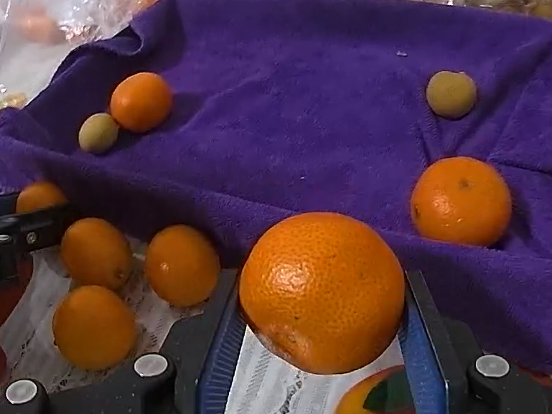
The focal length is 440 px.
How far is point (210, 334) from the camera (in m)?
0.085
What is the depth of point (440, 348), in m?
0.080
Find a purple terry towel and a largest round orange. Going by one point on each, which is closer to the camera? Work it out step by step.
Purple terry towel: pixel (298, 107), depth ≈ 26.2 cm
Largest round orange: pixel (321, 282), depth ≈ 9.5 cm
Compare the depths: 9.5 < 26.2
Answer: largest round orange
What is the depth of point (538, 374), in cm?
13.6
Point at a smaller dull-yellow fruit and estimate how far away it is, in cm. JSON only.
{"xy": [449, 91], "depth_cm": 23.0}
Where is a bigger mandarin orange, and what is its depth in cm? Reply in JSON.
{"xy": [461, 201], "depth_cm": 16.1}
